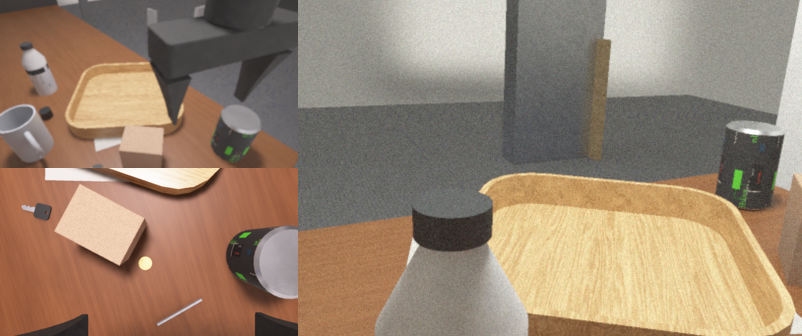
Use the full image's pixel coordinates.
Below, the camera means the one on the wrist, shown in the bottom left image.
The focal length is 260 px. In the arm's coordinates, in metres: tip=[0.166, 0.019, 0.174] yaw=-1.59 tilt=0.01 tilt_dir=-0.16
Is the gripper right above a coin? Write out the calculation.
Coin: at (145, 263)
Going straight down, the gripper lands at: (162, 275)
Offset right in the picture: about -0.024 m
Offset up in the picture: about 0.019 m
Picture right, in the arm's axes = (cos(yaw), sin(yaw)) = (cos(-1.59), sin(-1.59)) = (-0.019, -1.000)
Picture up, in the arm's axes = (-sin(yaw), cos(yaw)) = (1.000, -0.019)
Move = offset right * picture right + offset up * picture up = -0.024 * (-0.019, -1.000) + 0.019 * (1.000, -0.019) = (0.019, 0.024) m
Target = tip + move = (0.166, 0.019) + (0.019, 0.024) = (0.185, 0.043) m
Distance to move = sqrt(0.019^2 + 0.024^2) = 0.031 m
Lined up (within 0.02 m)? 0.031 >= 0.02, so no
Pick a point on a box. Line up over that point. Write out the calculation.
Box: at (101, 225)
Going straight down, the gripper lands at: (162, 275)
Offset right in the picture: about -0.067 m
Offset up in the picture: about 0.066 m
Picture right, in the arm's axes = (cos(yaw), sin(yaw)) = (cos(-1.59), sin(-1.59)) = (-0.019, -1.000)
Picture up, in the arm's axes = (-sin(yaw), cos(yaw)) = (1.000, -0.019)
Move = offset right * picture right + offset up * picture up = -0.067 * (-0.019, -1.000) + 0.066 * (1.000, -0.019) = (0.067, 0.066) m
Target = tip + move = (0.166, 0.019) + (0.067, 0.066) = (0.233, 0.085) m
Distance to move = sqrt(0.067^2 + 0.066^2) = 0.094 m
Lined up before moving (within 0.02 m)? 0.094 >= 0.02, so no
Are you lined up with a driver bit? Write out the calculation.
Driver bit: at (179, 312)
Going straight down, the gripper lands at: (162, 275)
Offset right in the picture: about 0.023 m
Offset up in the picture: about -0.049 m
Picture right, in the arm's axes = (cos(yaw), sin(yaw)) = (cos(-1.59), sin(-1.59)) = (-0.019, -1.000)
Picture up, in the arm's axes = (-sin(yaw), cos(yaw)) = (1.000, -0.019)
Move = offset right * picture right + offset up * picture up = 0.023 * (-0.019, -1.000) + (-0.049) * (1.000, -0.019) = (-0.049, -0.022) m
Target = tip + move = (0.166, 0.019) + (-0.049, -0.022) = (0.117, -0.003) m
Distance to move = sqrt((-0.049)^2 + (-0.022)^2) = 0.054 m
Lined up (within 0.02 m)? 0.054 >= 0.02, so no
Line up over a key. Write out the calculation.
Key: at (39, 210)
Going straight down, the gripper lands at: (162, 275)
Offset right in the picture: about -0.170 m
Offset up in the picture: about 0.090 m
Picture right, in the arm's axes = (cos(yaw), sin(yaw)) = (cos(-1.59), sin(-1.59)) = (-0.019, -1.000)
Picture up, in the arm's axes = (-sin(yaw), cos(yaw)) = (1.000, -0.019)
Move = offset right * picture right + offset up * picture up = -0.170 * (-0.019, -1.000) + 0.090 * (1.000, -0.019) = (0.093, 0.168) m
Target = tip + move = (0.166, 0.019) + (0.093, 0.168) = (0.259, 0.187) m
Distance to move = sqrt(0.093^2 + 0.168^2) = 0.192 m
Lined up before moving (within 0.02 m)? 0.192 >= 0.02, so no
